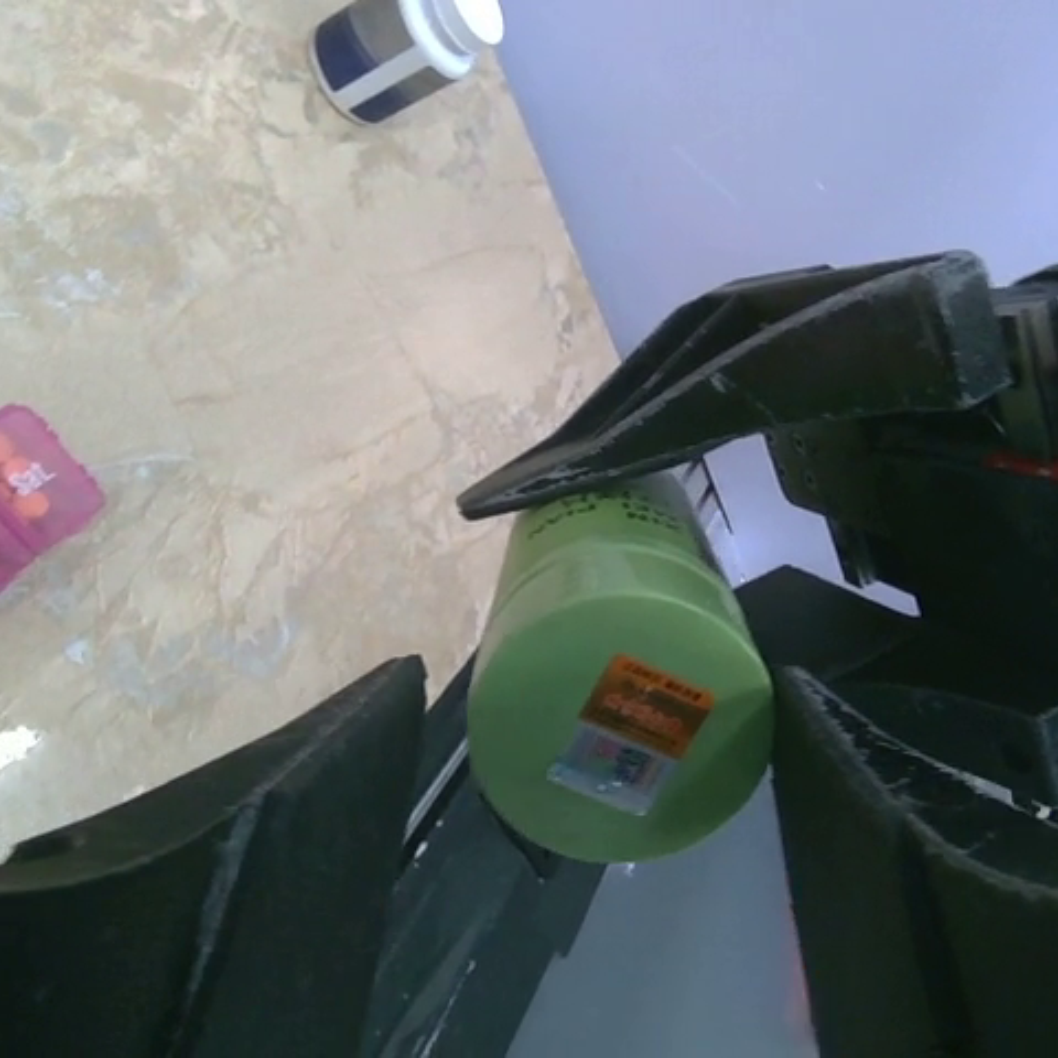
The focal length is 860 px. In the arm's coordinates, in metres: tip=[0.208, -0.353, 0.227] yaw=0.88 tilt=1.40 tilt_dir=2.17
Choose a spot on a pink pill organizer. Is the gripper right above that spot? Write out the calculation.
Pink pill organizer: pixel (5, 494)
Where the gripper would land: (592, 677)
Gap right in the image ≈ -0.024 m
Gap up in the image ≈ 0.074 m
Image right, in the arm's axes = (cos(yaw), sin(yaw)) = (cos(0.88), sin(0.88)) = (0.637, 0.771)
Image up, in the arm's axes = (-sin(yaw), cos(yaw)) = (-0.771, 0.637)
Move = gap right × image right + gap up × image up = -0.024 × (0.637, 0.771) + 0.074 × (-0.771, 0.637) = (-0.072, 0.029) m
New position = tip + move = (0.208, -0.353) + (-0.072, 0.029) = (0.136, -0.324) m
Distance to move = √((-0.072)² + 0.029²) = 0.078 m
Lined up (within 0.02 m)? 0.078 ≥ 0.02, so no
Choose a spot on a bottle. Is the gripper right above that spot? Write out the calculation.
Bottle: pixel (618, 688)
Where the gripper would land: (592, 677)
Gap right in the image ≈ -0.010 m (measured parallel to the ground, though from here the point appears right of the landing spot)
Gap up in the image ≈ -0.005 m
Image right, in the arm's axes = (cos(yaw), sin(yaw)) = (cos(0.88), sin(0.88)) = (0.637, 0.771)
Image up, in the arm's axes = (-sin(yaw), cos(yaw)) = (-0.771, 0.637)
Move = gap right × image right + gap up × image up = -0.010 × (0.637, 0.771) + (-0.005) × (-0.771, 0.637) = (-0.003, -0.011) m
New position = tip + move = (0.208, -0.353) + (-0.003, -0.011) = (0.205, -0.364) m
Distance to move = √((-0.003)² + (-0.011)²) = 0.011 m
Lined up (within 0.02 m)? 0.011 < 0.02, so yes
